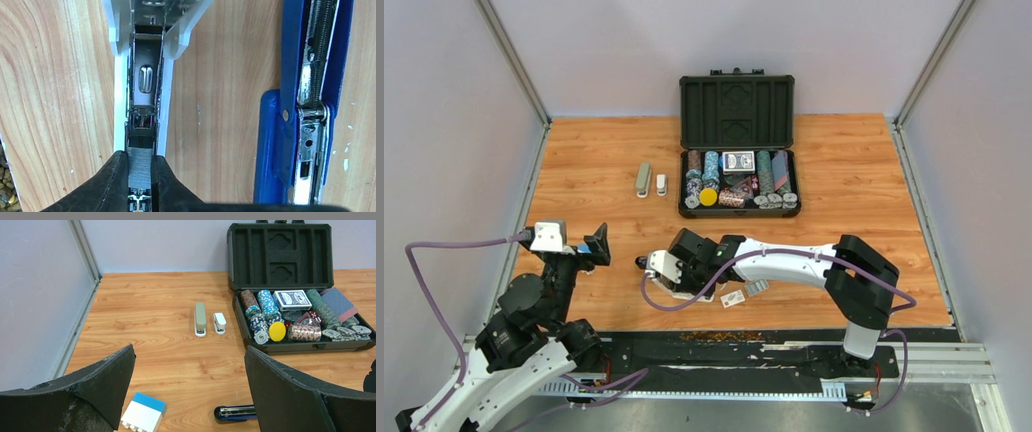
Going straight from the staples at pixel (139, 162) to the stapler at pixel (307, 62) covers 9.3 centimeters.
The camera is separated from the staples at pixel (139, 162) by 14.8 centimeters.
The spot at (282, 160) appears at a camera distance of 17.2 centimeters.
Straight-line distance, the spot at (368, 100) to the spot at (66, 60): 17.2 centimeters.
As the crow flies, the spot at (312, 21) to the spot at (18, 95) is 15.2 centimeters.
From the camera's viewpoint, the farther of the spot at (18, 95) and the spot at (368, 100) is the spot at (368, 100).
